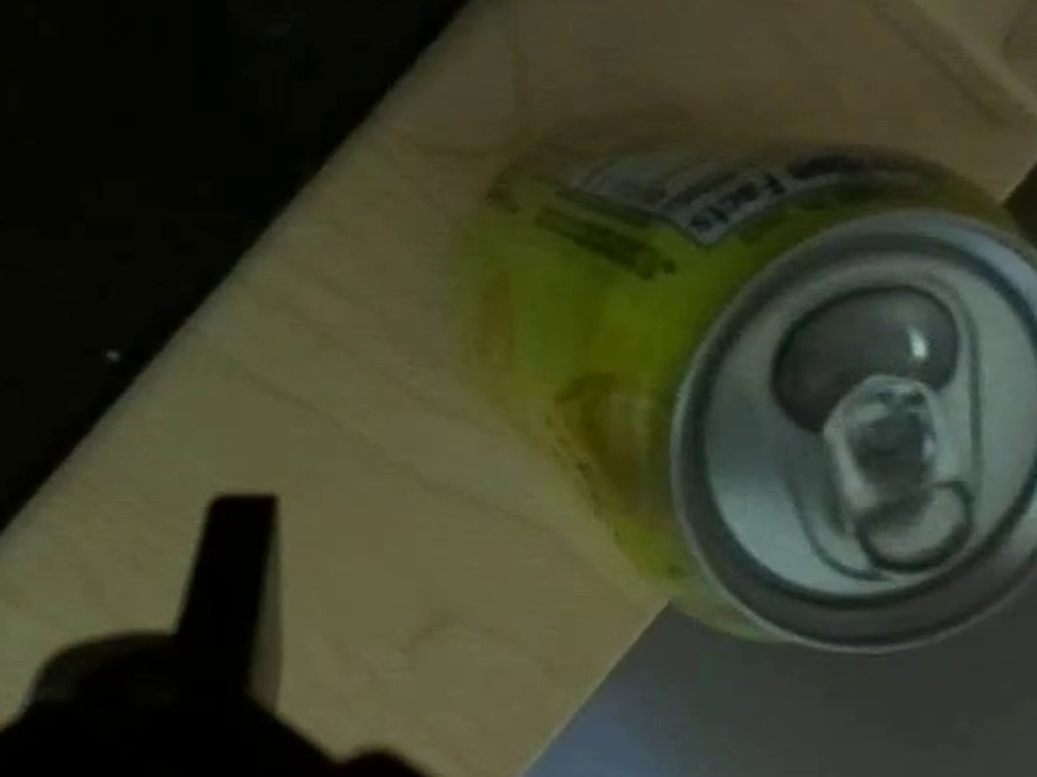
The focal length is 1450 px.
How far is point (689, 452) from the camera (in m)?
0.162
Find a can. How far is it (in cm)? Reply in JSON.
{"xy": [787, 344], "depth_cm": 16.1}
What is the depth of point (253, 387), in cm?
27.8
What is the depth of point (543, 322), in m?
0.203
